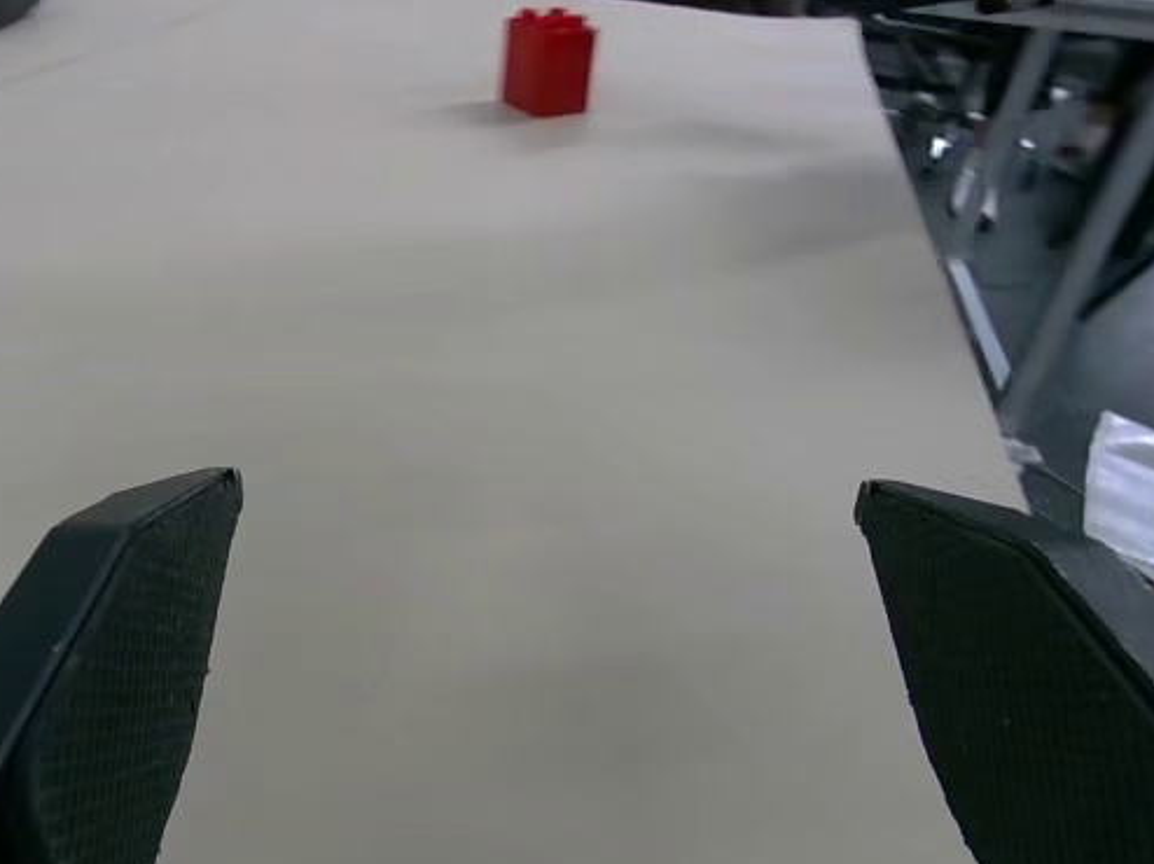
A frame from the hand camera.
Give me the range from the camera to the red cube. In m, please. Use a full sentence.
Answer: From where the picture was taken, the red cube is about 0.416 metres away.
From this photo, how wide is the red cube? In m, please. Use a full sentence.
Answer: Measured across, the red cube comes to 0.042 metres.
